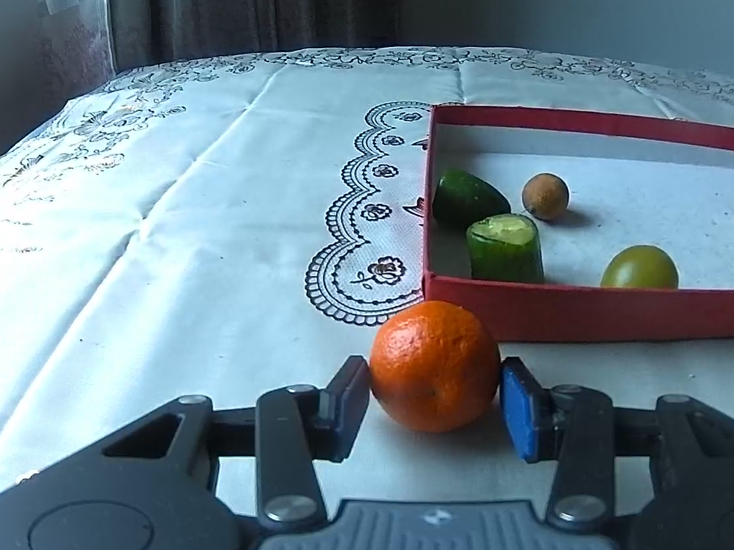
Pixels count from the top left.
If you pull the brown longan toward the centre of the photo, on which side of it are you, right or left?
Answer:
left
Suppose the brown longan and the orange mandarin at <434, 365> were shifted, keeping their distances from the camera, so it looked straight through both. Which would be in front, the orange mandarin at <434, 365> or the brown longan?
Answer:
the orange mandarin
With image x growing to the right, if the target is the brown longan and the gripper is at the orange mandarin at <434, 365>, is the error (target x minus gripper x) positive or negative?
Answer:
positive
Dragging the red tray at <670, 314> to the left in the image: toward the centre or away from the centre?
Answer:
toward the centre
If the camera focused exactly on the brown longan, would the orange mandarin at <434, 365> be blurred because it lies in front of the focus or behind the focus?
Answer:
in front of the focus
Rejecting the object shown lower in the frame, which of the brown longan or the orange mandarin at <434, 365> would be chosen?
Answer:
the brown longan
